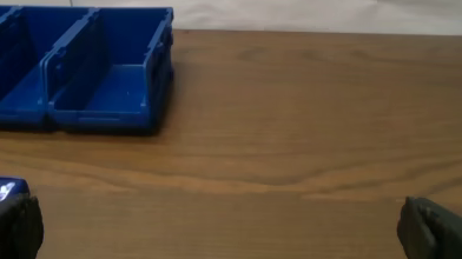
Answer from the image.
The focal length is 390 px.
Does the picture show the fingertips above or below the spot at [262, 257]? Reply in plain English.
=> In the picture, the fingertips are above the spot at [262, 257].
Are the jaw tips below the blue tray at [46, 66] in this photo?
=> Yes.
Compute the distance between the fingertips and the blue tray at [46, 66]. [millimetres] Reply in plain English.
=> The gap is 308 mm.
